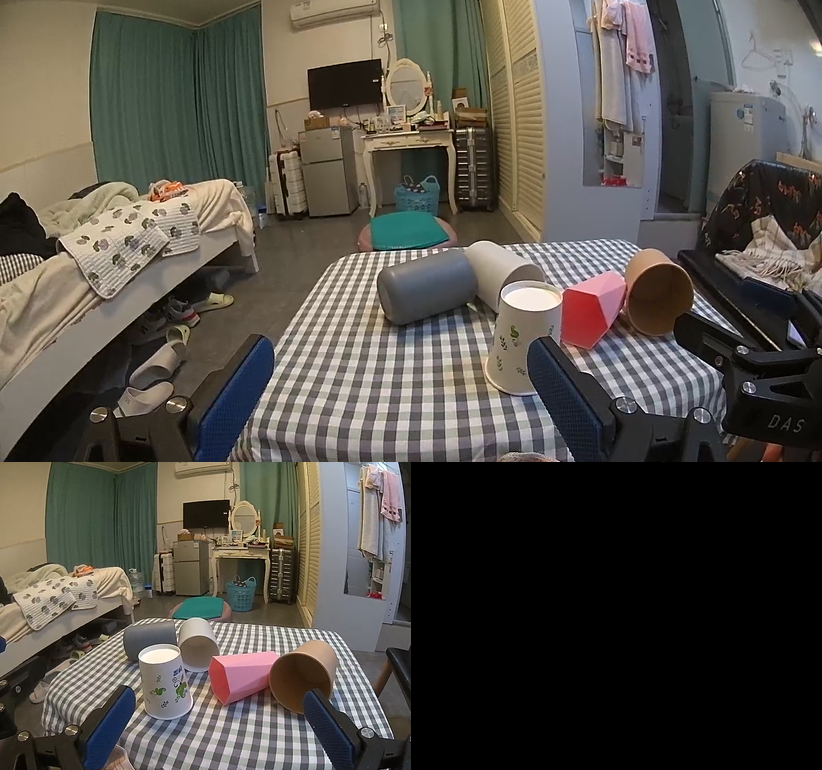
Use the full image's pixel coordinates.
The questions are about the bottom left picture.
Q: What gripper opening do I need for the pink cup at 240,675? A rough figure will do.
A: ~3in
Q: Can you tell how far the checked table at 253,737 is from the camera? A rough figure will do.
A: ~8in
